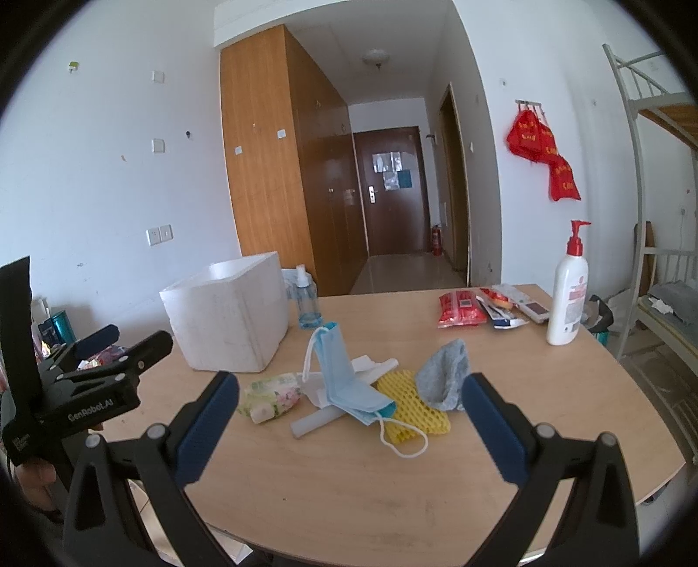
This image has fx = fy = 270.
What's the depth to the blue face mask at <349, 384>?
around 31.7 cm
the camera and the white foam stick at <312, 423> more than 10 cm apart? Yes or no?
yes
Okay, the spot at pixel <435, 420> versus the white foam box at <231, 312>: which one's closer to the camera?
the spot at pixel <435, 420>
Depth-wise, which is further back, the red packet at <460, 309> or the tissue pack at <271, 394>?
the red packet
Camera distance of the wooden table at <393, 489>?
around 19.5 cm
is the blue spray bottle at <308, 301> nearer to camera compared to the spot at pixel <442, 489>
Yes or no?
no
